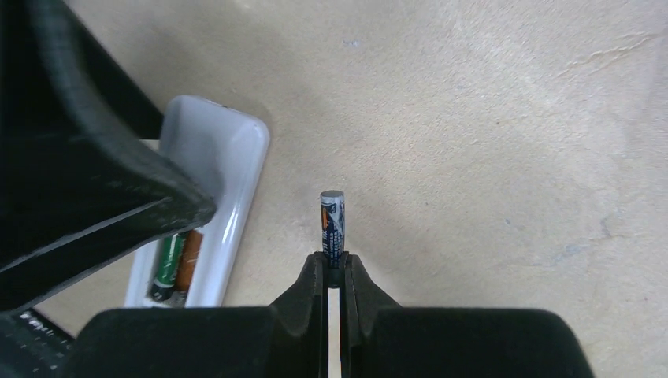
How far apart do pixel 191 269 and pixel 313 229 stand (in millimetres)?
66

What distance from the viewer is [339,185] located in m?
0.18

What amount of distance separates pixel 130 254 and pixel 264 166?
96mm

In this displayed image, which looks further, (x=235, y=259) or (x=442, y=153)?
(x=235, y=259)

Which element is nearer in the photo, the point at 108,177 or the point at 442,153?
the point at 108,177

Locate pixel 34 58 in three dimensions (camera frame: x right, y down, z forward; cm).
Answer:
(-4.9, -2.2, 5.4)

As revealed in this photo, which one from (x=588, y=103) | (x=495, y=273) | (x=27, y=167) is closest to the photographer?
(x=27, y=167)

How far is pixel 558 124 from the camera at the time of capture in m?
0.16

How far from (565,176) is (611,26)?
6.9cm

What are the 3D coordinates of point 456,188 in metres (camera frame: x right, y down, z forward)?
(0.058, -0.003, 0.172)

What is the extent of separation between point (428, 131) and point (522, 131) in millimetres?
45

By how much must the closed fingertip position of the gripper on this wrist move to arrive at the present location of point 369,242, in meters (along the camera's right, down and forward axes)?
(0.017, 0.000, 0.033)

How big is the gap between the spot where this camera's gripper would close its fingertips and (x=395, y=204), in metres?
0.05

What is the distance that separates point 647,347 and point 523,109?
0.15 m

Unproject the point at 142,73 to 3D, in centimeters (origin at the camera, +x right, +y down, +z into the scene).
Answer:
(-10.0, -6.0, 17.0)

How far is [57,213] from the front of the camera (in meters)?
0.09

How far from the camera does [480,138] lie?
0.17 meters

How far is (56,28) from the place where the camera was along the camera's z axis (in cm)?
5.1

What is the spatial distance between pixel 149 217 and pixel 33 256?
0.114ft

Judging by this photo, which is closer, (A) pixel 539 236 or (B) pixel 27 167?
(B) pixel 27 167

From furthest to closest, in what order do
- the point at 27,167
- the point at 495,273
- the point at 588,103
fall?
the point at 495,273
the point at 588,103
the point at 27,167

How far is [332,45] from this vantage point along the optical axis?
161 millimetres

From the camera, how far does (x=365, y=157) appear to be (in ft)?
0.56

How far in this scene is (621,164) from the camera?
0.16m

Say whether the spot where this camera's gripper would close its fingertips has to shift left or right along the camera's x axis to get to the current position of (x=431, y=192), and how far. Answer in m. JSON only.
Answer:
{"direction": "right", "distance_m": 0.048}

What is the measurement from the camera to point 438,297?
18.6 cm

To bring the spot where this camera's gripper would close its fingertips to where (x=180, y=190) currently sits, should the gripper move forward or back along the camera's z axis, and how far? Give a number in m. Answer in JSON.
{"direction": "back", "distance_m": 0.028}
